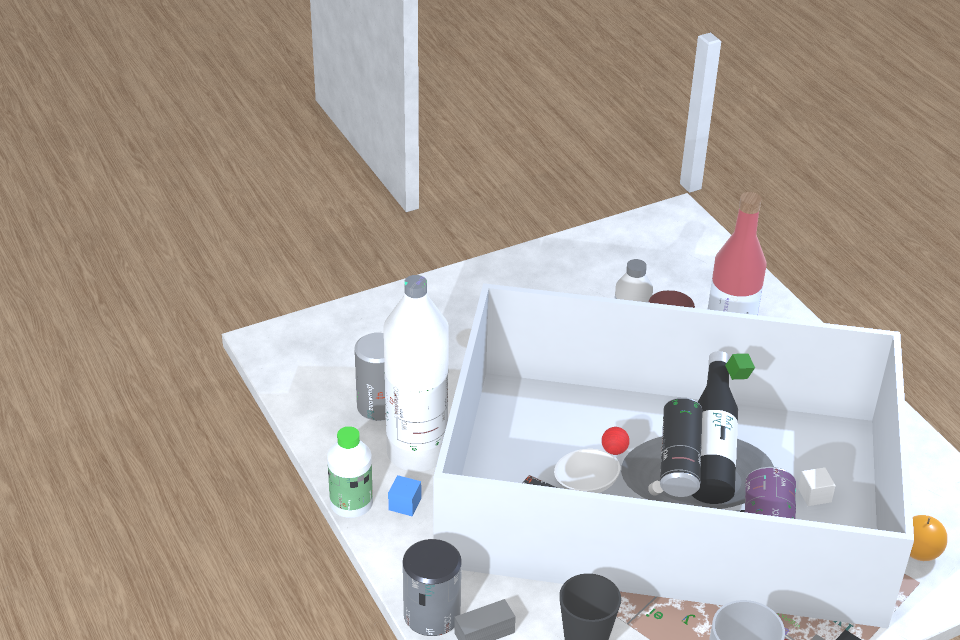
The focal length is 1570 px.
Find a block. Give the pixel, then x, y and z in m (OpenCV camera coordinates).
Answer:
[486,622], at (0.008, 0.383, 1.990)

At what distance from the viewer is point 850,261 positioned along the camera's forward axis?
3.758m

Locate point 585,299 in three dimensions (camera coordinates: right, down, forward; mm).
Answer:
(153, -30, 2272)

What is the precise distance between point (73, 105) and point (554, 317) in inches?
91.67

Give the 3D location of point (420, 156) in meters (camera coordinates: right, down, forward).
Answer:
(-0.154, -0.423, 4.062)

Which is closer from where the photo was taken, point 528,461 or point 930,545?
point 930,545

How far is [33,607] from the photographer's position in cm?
290.7

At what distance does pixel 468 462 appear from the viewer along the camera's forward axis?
2.249m

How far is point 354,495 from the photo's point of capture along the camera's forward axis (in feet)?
7.019

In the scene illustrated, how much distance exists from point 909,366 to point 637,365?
1.342 metres

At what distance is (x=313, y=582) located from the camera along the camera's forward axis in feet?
9.731

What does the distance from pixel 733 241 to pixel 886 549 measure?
1.778 ft

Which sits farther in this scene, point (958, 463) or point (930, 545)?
point (958, 463)

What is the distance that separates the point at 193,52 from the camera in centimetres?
443.7

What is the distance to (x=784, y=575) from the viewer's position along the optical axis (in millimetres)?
2005

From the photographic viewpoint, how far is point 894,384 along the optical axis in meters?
2.162

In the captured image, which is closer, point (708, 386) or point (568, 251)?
point (708, 386)

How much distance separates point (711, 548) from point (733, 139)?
2.321 meters
